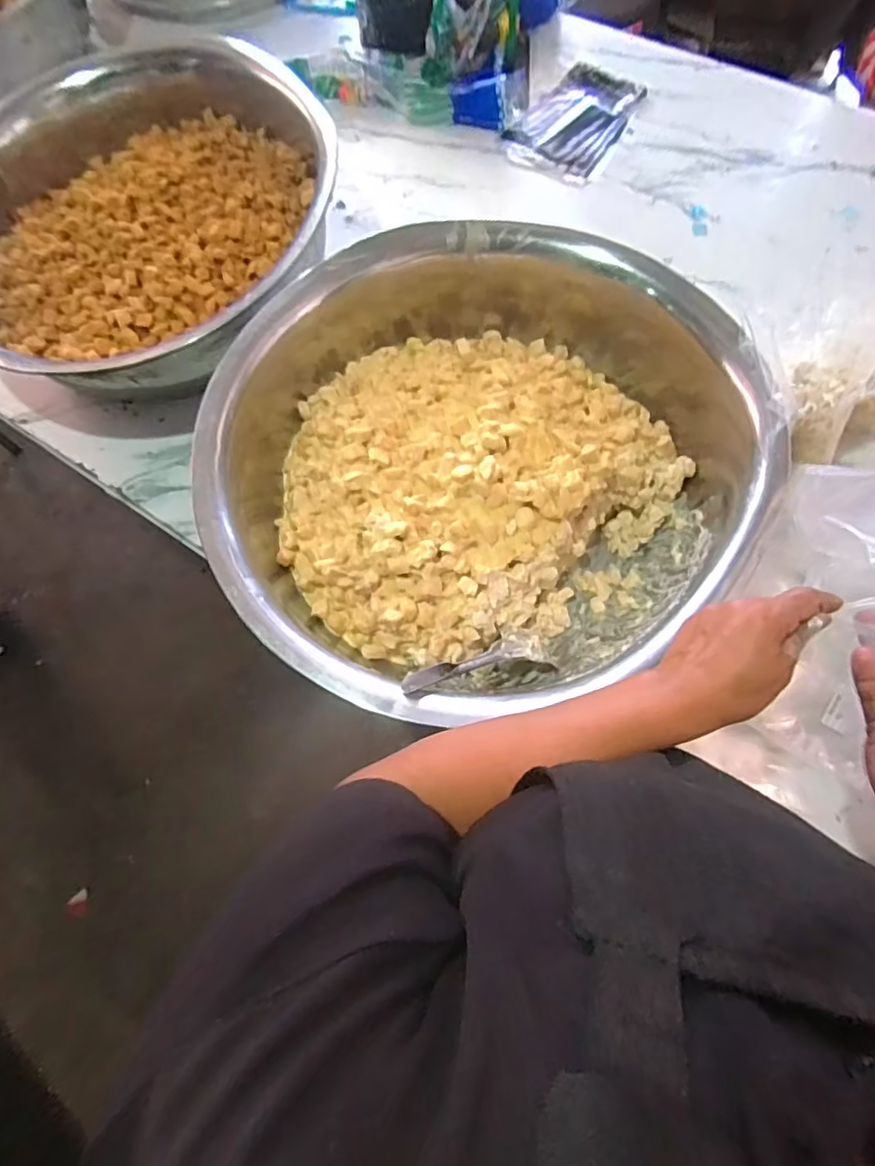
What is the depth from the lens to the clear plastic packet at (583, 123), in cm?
96.2
